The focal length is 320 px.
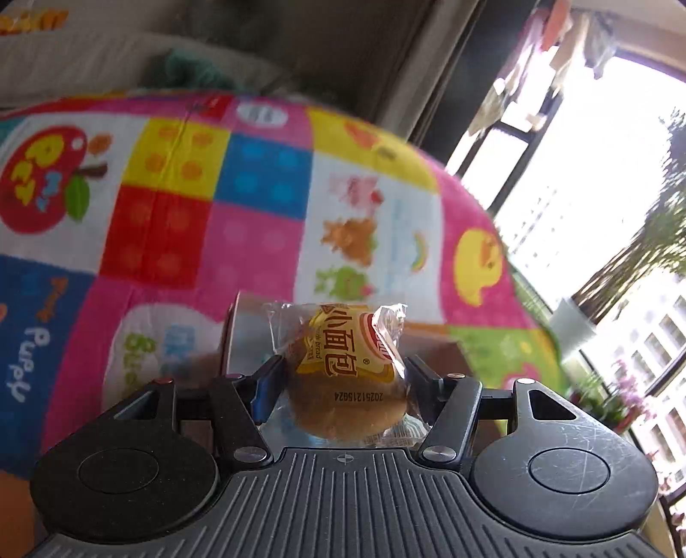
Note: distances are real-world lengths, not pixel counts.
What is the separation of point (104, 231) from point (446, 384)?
0.30 meters

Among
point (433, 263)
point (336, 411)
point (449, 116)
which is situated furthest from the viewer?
point (449, 116)

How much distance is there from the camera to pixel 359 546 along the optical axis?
1.48 inches

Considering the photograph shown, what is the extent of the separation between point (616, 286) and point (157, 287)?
1878 millimetres

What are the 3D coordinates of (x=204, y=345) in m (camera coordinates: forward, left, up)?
(0.232, 0.110, -0.049)

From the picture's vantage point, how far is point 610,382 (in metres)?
1.26

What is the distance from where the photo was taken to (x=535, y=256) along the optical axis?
2.17 meters

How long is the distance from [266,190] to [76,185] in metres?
0.20

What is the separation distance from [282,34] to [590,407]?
208.2 centimetres

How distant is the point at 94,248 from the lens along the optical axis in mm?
229

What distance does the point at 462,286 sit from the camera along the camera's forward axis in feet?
1.45

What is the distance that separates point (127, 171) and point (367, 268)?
0.922ft

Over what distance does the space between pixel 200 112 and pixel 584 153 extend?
2508mm

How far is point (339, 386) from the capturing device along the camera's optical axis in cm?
11.4

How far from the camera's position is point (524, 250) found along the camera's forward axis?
7.486ft

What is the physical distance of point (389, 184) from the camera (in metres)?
0.40

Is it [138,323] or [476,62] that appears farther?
[476,62]

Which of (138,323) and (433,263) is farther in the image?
(433,263)

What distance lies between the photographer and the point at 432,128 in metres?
0.85

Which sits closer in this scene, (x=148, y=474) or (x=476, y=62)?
(x=148, y=474)

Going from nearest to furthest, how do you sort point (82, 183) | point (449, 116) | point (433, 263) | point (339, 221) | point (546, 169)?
1. point (82, 183)
2. point (339, 221)
3. point (433, 263)
4. point (449, 116)
5. point (546, 169)

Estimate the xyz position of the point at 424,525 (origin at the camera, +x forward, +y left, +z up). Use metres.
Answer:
(0.041, -0.013, -0.040)

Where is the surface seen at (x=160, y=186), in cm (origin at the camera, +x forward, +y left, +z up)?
(26.4, 17.8, 9.3)
